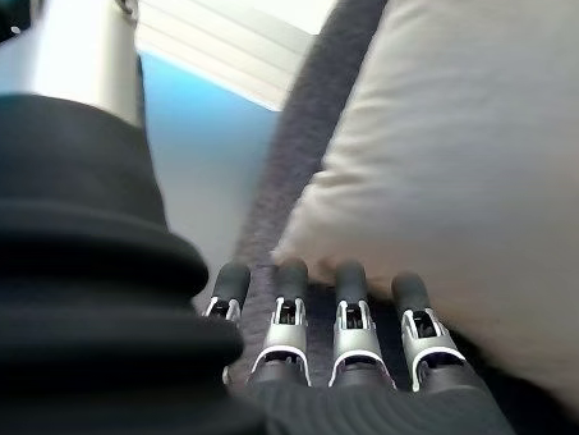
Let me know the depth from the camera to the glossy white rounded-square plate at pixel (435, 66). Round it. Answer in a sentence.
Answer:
I can't tell, because I don't see any glossy white rounded-square plate.
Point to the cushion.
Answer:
(542, 161)
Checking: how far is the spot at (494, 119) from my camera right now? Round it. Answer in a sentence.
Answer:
Looking through the camera, the spot at (494, 119) is about 12 inches away.
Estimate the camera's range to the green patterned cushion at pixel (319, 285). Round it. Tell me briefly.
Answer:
There isn't a green patterned cushion in this view.
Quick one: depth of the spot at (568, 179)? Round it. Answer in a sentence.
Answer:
The camera sees the spot at (568, 179) at a depth of 11 inches.
